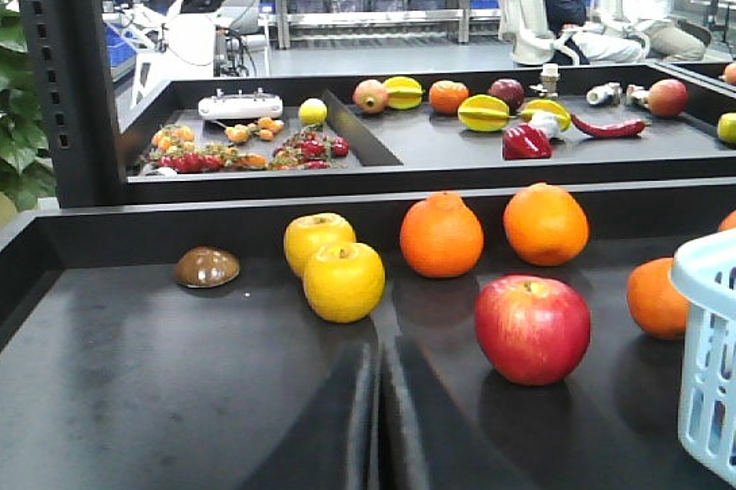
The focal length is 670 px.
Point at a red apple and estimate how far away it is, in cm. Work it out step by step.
Location: (532, 320)
Edge pixels: (476, 330), (589, 330)
Span in the image = 589 - 476 = 113 px
Actual span ≈ 9.4 cm
Distance from the camera = focal length * actual span / span in the image = 670 * 9.4 / 113 = 55.7 cm
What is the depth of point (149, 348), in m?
0.635
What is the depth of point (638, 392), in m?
0.573
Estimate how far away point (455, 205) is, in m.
0.756
